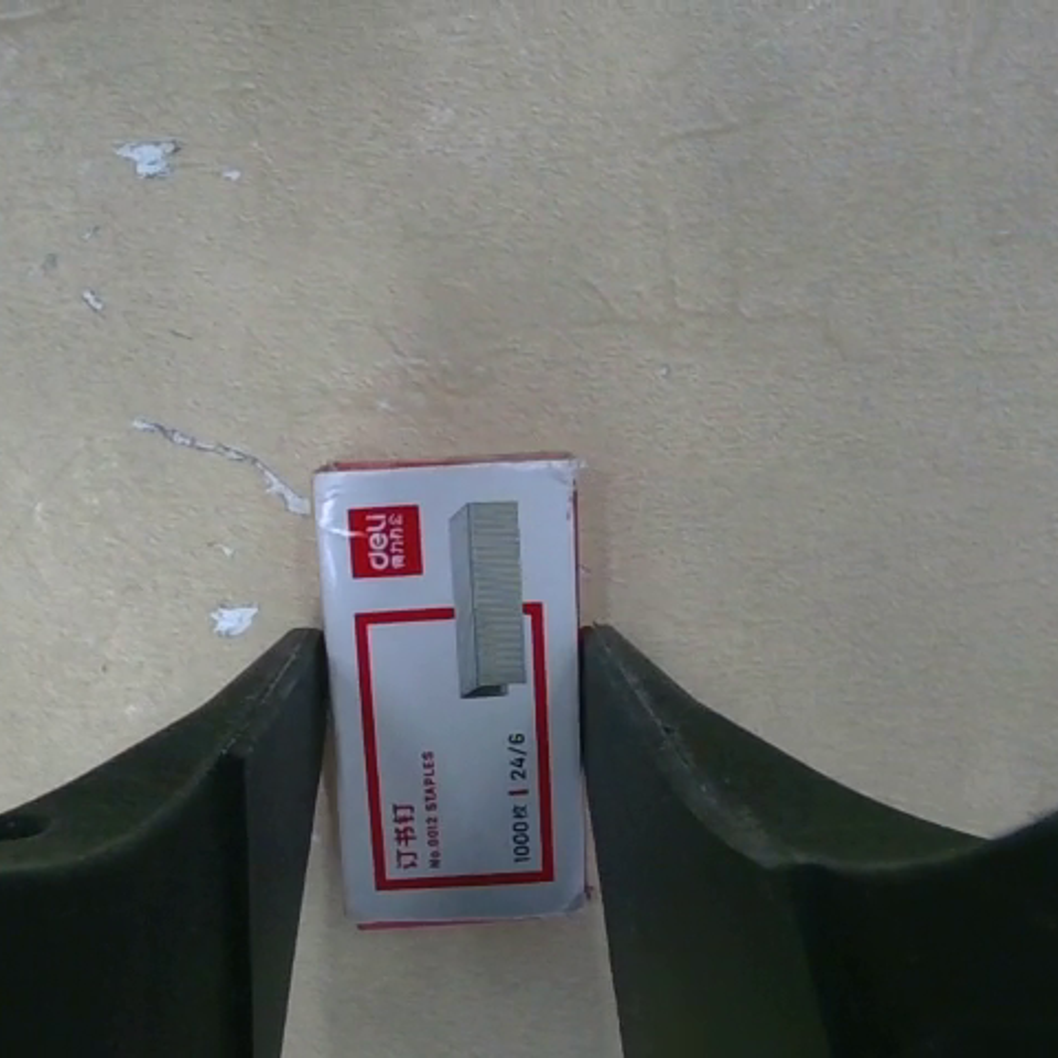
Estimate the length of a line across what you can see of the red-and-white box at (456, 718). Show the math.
Actual span ≈ 6.9 cm
Endpoints: (445, 461), (465, 919)
Span in the image = √((465 - 445)² + (919 - 461)²) = 458 px
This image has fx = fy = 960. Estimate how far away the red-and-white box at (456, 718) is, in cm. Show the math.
Distance from the camera = focal length × actual span / span in the image = 960 × 6.9 / 458 = 14.5 cm
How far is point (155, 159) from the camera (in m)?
0.142
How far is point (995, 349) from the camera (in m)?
0.149
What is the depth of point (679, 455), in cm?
15.1
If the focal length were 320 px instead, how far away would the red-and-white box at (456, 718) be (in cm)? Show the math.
Distance from the camera = focal length × actual span / span in the image = 320 × 6.9 / 458 = 4.8 cm
